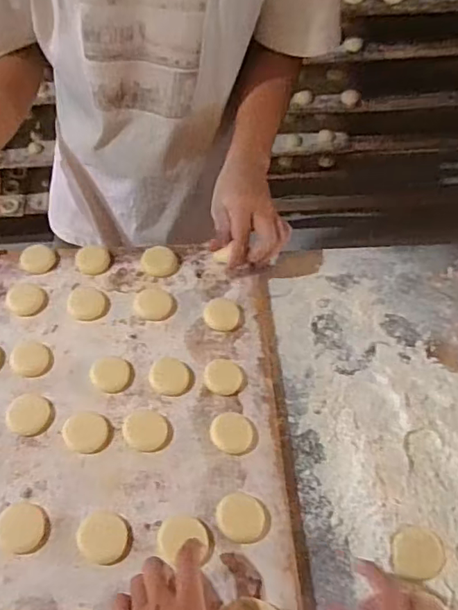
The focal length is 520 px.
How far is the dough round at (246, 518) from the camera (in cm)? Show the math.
Edge pixels: (215, 518), (270, 518)
Physical size ≈ 5.6 cm
Size in the image = 270 − 215 = 55 px
Depth = focal length × physical size / size in the image = 520 × 5.6 / 55 = 52.9 cm
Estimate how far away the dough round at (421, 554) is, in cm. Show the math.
Edge pixels: (417, 526), (417, 582)
Physical size ≈ 5.6 cm
Size in the image = 582 − 526 = 56 px
Depth = focal length × physical size / size in the image = 520 × 5.6 / 56 = 52.0 cm
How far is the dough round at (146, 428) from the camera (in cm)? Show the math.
Edge pixels: (121, 431), (171, 431)
Physical size ≈ 5.5 cm
Size in the image = 171 − 121 = 50 px
Depth = focal length × physical size / size in the image = 520 × 5.5 / 50 = 57.2 cm
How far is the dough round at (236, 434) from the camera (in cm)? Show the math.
Edge pixels: (209, 434), (256, 434)
Physical size ≈ 5.2 cm
Size in the image = 256 − 209 = 47 px
Depth = focal length × physical size / size in the image = 520 × 5.2 / 47 = 57.5 cm
